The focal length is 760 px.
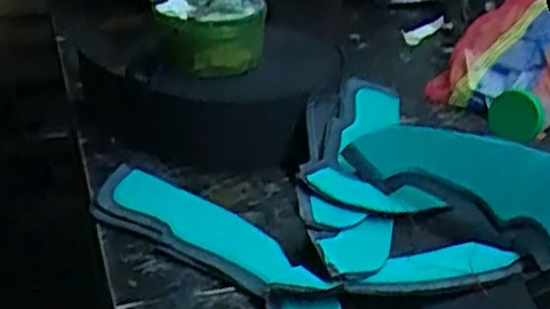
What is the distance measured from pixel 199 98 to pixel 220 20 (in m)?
0.068

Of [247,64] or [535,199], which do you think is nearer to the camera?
[535,199]

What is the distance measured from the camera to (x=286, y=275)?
1.671 ft

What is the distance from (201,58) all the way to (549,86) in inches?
12.96

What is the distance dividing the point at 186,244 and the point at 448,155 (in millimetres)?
200

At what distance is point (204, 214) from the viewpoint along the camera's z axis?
0.576 meters

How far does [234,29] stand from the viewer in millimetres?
638

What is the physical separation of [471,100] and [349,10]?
0.309 meters

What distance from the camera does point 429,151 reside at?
56.4 cm

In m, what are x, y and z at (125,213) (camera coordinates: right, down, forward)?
(-0.121, 0.047, 0.602)

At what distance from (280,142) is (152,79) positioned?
12.0cm

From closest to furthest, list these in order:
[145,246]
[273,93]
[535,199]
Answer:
1. [535,199]
2. [145,246]
3. [273,93]

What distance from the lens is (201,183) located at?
2.082 ft

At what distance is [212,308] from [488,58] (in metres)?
0.418

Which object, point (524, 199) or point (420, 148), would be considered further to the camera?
point (420, 148)

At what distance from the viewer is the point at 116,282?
1.721 feet

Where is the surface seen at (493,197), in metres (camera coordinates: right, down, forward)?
(0.149, 0.029, 0.525)

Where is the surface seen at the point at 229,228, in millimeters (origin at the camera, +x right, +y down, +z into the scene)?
(-34, 55, 558)

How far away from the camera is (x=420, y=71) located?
2.825ft

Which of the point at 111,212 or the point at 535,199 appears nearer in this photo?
the point at 535,199

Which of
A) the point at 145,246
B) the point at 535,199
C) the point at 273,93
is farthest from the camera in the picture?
the point at 273,93

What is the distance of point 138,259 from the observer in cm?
54.3

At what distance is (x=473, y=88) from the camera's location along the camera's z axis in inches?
29.81
